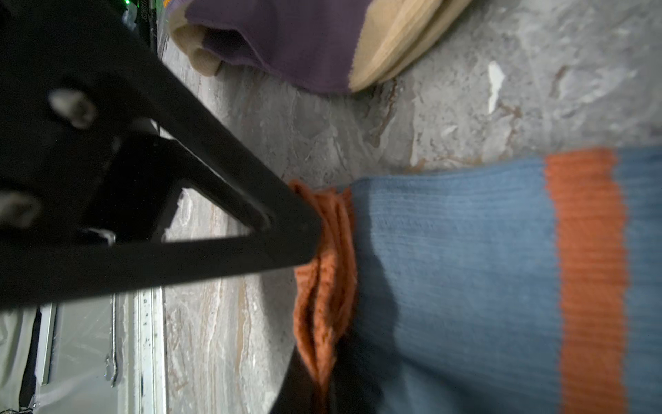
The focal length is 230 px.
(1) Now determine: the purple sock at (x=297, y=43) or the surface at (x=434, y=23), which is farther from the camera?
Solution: The purple sock at (x=297, y=43) is the farther one.
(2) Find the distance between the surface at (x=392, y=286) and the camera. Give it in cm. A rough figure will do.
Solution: Roughly 7 centimeters from the viewpoint.
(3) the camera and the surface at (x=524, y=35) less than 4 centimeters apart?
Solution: no
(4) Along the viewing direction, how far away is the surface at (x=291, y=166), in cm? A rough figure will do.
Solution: 12 centimeters or so.
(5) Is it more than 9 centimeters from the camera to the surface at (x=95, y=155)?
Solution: no
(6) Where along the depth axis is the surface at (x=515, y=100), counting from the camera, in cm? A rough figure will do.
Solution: Estimated at 7 centimeters.
